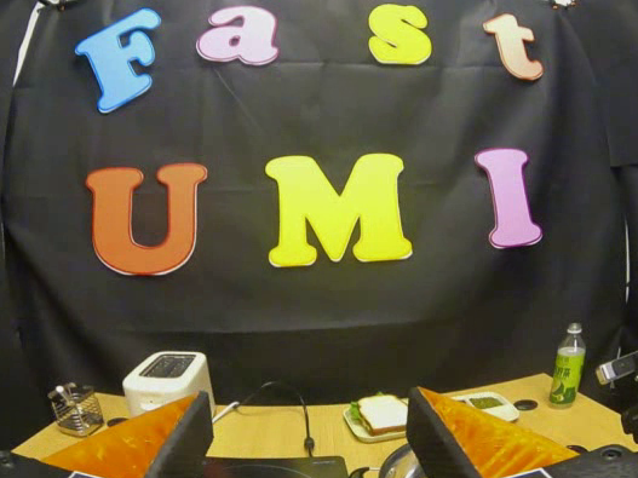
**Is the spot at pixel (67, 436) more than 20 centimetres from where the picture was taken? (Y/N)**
Y

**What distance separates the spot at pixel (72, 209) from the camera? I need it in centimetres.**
82.0 centimetres, roughly.

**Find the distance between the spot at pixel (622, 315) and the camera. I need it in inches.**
It's about 33.3 inches away.

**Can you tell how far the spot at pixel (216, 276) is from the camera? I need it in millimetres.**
873 millimetres, roughly.

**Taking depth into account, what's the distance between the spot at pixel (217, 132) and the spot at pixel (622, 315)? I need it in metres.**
Around 1.260 metres, point to point.

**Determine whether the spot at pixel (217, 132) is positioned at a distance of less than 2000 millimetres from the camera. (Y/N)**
Y

